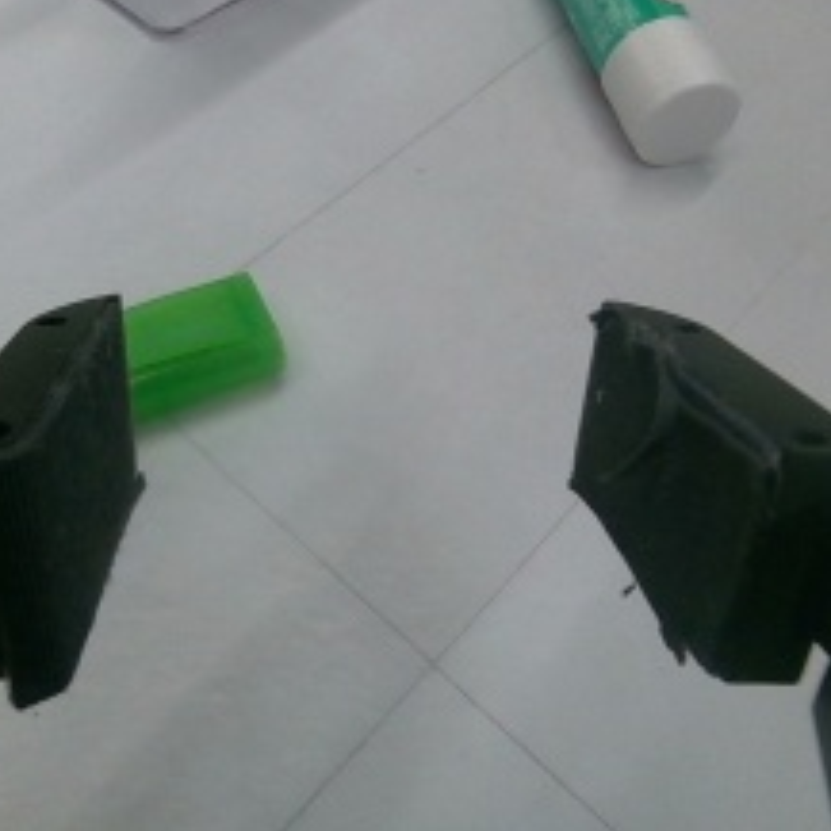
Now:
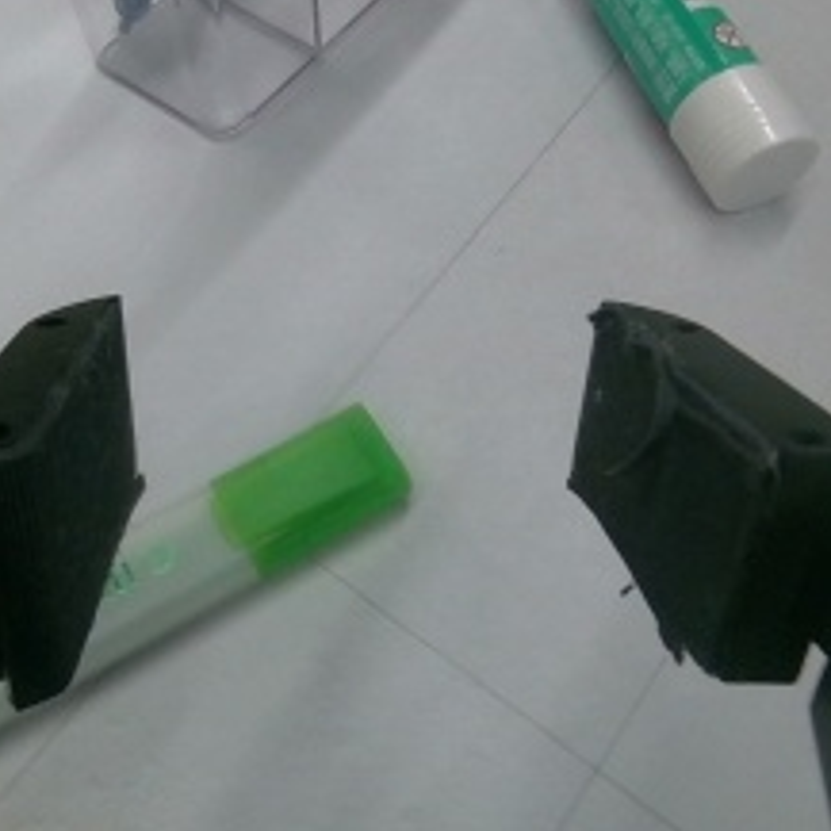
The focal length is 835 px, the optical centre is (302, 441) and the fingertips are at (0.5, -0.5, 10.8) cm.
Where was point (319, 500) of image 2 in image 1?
[183, 351]
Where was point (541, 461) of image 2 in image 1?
[428, 362]
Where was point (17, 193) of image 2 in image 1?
out of view
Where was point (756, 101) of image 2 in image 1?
[685, 54]
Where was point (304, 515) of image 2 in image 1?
[164, 364]
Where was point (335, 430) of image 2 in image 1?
[215, 292]
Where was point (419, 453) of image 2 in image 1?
[302, 336]
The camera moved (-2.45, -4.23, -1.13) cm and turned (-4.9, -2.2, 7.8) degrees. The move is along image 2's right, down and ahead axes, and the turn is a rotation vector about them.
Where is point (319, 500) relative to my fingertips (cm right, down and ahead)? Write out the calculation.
Same point in image 1: (183, 351)
Lens distortion: small
Corrected for the turn = (183, 351) rotated by (4.9, 2.2, -7.8) degrees = (198, 294)
Shift in y = 294 - 500 = -206 px
Pixels from centre = 294 - 441 = -147 px
Depth = (focal length * move down - pixels from centre * move ahead) / shift = (835 * (-4.23) - (-147) * (-1.13)) / (-206) = (-3532.05 - 166.11) / (-206) = -3698.16 / (-206) = 18.0 cm
Right of the camera = (x - centre x) * depth / focal length = (319 - 302) * 18.0 / 835 = 0.4 cm
Down from the camera = (y - centre y) * depth / focal length = (500 - 441) * 18.0 / 835 = 1.3 cm
Offset = (right, down, depth) - fingertips = (0.4, 1.3, 18.0) - (0.5, -0.5, 10.8) = (-0.1, 1.8, 7.2) cm
Between the fingers? no
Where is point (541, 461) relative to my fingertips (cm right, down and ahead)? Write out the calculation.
Same point in image 1: (428, 362)
Lens distortion: small
Corrected for the turn = (428, 362) rotated by (4.9, 2.2, -7.8) degrees = (446, 270)
Shift in y = 270 - 461 = -191 px
Pixels from centre = 270 - 441 = -171 px
Depth = (focal length * move down - pixels from centre * move ahead) / shift = (835 * (-4.23) - (-171) * (-1.13)) / (-191) = (-3532.05 - 193.23) / (-191) = -3725.28 / (-191) = 19.5 cm
Right of the camera = (x - centre x) * depth / focal length = (541 - 302) * 19.5 / 835 = 5.6 cm
Down from the camera = (y - centre y) * depth / focal length = (461 - 441) * 19.5 / 835 = 0.5 cm
Offset = (right, down, depth) - fingertips = (5.6, 0.5, 19.5) - (0.5, -0.5, 10.8) = (5.1, 1.0, 8.7) cm
Between the fingers? no
